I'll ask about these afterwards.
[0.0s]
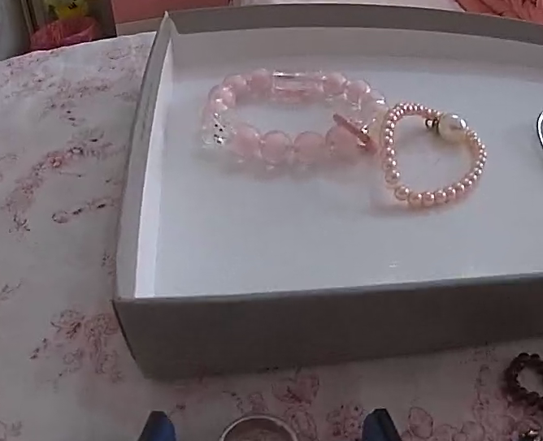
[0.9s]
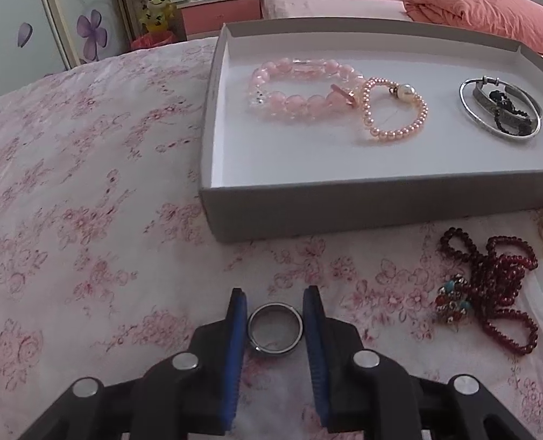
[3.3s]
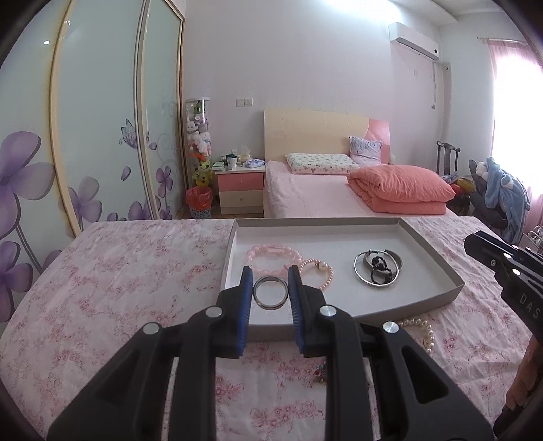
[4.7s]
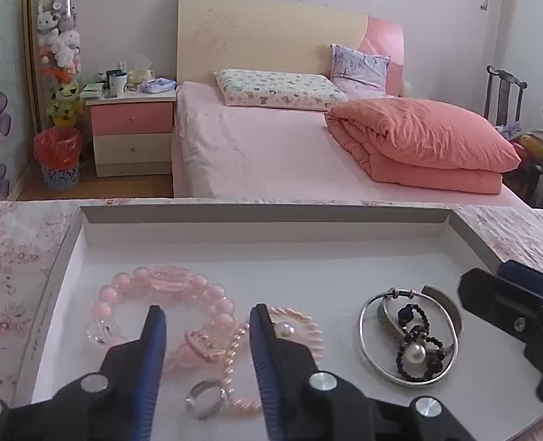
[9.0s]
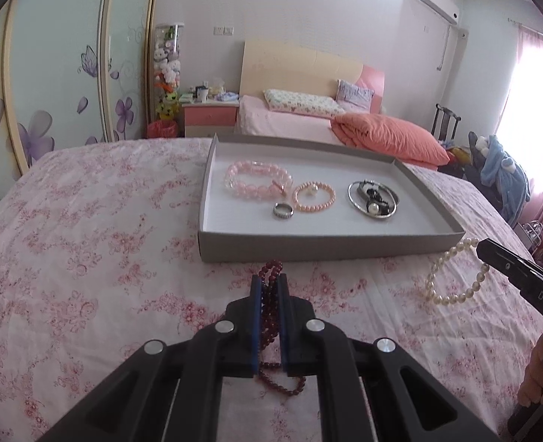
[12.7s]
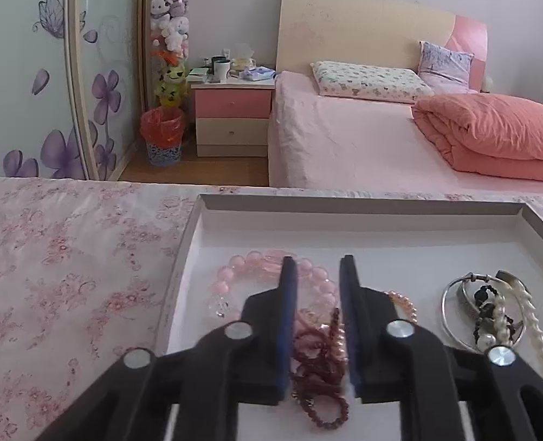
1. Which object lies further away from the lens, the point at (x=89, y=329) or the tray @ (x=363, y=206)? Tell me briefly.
The tray @ (x=363, y=206) is further.
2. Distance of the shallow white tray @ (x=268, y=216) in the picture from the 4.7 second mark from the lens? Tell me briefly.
About 26.5 cm from the camera.
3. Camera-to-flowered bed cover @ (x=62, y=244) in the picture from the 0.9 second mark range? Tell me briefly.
It's about 15.4 cm away.
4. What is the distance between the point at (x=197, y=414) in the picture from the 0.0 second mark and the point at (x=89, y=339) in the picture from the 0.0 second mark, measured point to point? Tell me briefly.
~4.3 cm
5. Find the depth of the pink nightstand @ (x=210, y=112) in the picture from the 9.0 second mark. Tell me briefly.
It's about 167.5 cm away.
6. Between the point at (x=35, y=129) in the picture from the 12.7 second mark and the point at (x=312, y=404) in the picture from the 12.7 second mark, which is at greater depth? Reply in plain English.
Probably the point at (x=35, y=129) in the picture from the 12.7 second mark.
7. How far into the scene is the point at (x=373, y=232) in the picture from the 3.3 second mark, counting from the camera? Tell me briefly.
Estimated at 36.4 cm.
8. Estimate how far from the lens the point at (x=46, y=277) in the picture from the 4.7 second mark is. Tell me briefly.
About 20.4 cm.
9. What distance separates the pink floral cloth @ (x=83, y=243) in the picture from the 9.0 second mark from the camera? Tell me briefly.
That's 17.0 cm.
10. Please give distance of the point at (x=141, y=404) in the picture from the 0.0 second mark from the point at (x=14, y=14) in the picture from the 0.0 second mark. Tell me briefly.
Looks like 210.5 cm.
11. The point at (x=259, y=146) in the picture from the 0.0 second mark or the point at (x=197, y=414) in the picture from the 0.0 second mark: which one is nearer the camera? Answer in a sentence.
I'd say the point at (x=197, y=414) in the picture from the 0.0 second mark.
